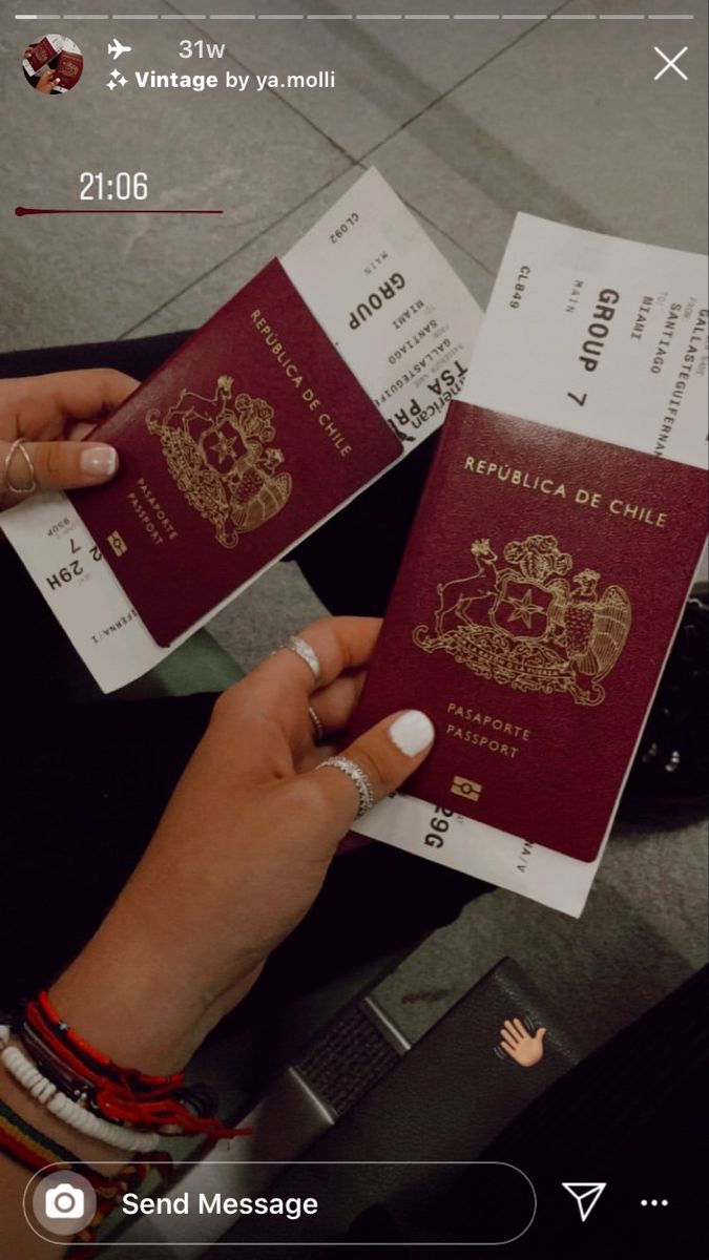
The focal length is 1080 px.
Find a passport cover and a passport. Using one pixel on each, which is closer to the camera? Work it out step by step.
Passport cover: at (535, 622), depth ≈ 34.0 cm
Passport: at (232, 456), depth ≈ 38.5 cm
Comparison: 34.0 < 38.5
Closer to the camera: passport cover
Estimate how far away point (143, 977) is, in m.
0.30
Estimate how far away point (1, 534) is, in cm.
40.5
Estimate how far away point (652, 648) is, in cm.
33.7
